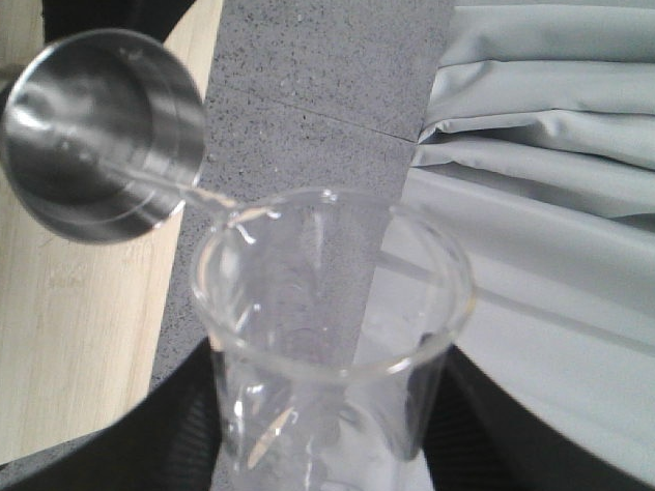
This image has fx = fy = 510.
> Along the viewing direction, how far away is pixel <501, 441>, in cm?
About 7.5 cm.
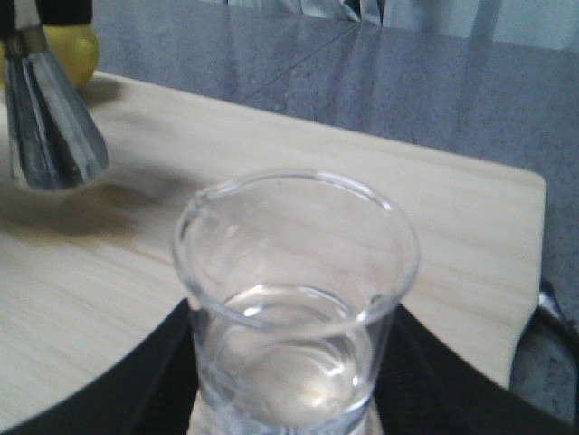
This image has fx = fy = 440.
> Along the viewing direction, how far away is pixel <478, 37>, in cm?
About 53.5 cm.
